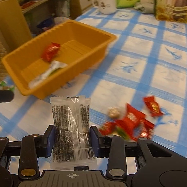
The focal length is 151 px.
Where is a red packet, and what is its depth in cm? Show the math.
Location: (51, 52)
Opposite edges: (44, 60), (58, 43)
Size in pixels = sqrt((58 - 44)^2 + (60 - 43)^2) = 22 px
True size ≈ 6.8 cm
Depth = focal length * true size / size in pixels = 151 * 6.8 / 22 = 46.7 cm
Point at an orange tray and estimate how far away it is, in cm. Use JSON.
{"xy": [93, 32], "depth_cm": 40.8}
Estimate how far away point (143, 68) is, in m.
0.352
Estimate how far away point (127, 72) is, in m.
0.356
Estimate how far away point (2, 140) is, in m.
0.085
